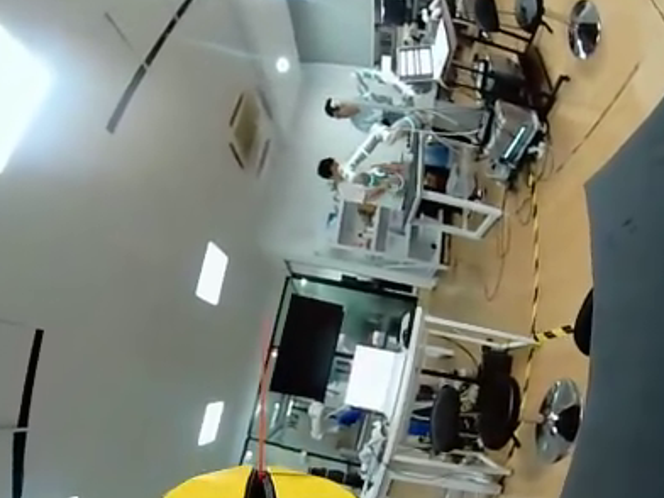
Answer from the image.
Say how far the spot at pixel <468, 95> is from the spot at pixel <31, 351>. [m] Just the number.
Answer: 4.545
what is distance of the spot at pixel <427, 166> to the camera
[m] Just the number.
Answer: 5.123
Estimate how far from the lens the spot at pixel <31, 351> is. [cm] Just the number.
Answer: 133.7
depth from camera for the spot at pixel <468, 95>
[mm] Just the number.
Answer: 3645
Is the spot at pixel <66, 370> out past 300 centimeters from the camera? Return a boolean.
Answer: False
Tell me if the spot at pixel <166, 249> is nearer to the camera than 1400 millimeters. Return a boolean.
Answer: False
